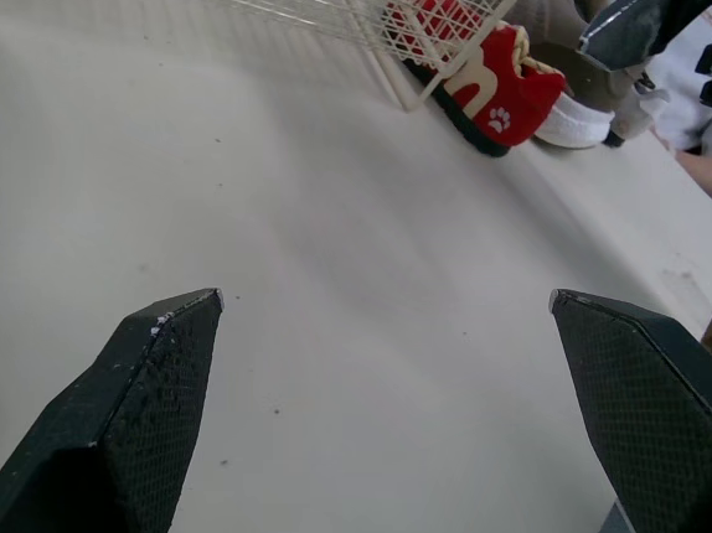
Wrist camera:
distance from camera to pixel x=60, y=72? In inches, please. 7.9 inches
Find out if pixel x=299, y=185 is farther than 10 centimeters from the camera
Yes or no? yes
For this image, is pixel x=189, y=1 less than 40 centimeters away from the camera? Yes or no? yes
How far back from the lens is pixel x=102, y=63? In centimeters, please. 21.5 centimeters
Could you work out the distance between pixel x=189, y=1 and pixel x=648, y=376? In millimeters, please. 295 millimeters
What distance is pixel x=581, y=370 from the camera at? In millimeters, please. 92 millimeters
